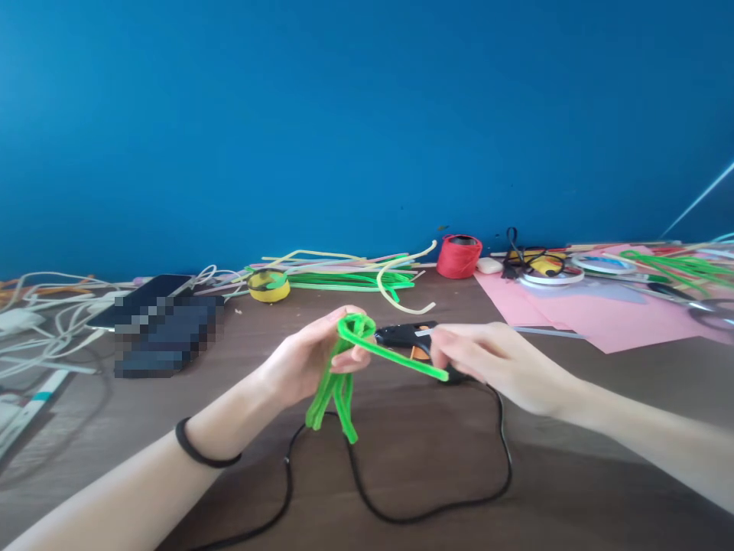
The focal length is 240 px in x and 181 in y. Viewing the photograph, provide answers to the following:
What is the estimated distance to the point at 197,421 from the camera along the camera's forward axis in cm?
17.5

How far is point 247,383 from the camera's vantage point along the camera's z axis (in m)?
0.190

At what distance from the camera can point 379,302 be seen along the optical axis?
40.2cm

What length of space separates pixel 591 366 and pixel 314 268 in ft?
1.403

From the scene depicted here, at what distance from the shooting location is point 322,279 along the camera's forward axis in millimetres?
451

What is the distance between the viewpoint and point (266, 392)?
0.602 feet

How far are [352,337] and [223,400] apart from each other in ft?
0.401

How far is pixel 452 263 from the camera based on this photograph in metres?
0.433

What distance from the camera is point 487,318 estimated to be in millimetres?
357

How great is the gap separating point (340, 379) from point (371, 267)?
287 mm

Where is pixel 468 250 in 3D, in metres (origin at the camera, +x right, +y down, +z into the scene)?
(0.170, -0.056, 0.412)

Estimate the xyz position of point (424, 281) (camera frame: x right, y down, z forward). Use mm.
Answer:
(107, 15, 455)

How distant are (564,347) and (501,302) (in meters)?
0.106

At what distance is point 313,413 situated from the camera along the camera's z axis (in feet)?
0.673

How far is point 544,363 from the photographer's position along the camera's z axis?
15.9 centimetres

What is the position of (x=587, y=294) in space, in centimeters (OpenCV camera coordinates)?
(35.5, 4.0, 39.6)

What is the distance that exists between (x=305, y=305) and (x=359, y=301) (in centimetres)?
9.1
